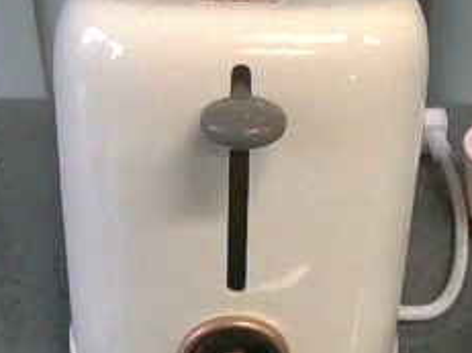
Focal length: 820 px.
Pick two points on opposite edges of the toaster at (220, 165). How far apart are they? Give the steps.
True size ≈ 12.1 cm
Endpoints: (60, 165), (417, 165)
Size in pixels = 417 − 60 = 357 px
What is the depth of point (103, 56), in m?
0.25
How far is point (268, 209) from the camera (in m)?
0.26
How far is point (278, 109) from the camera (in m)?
0.24
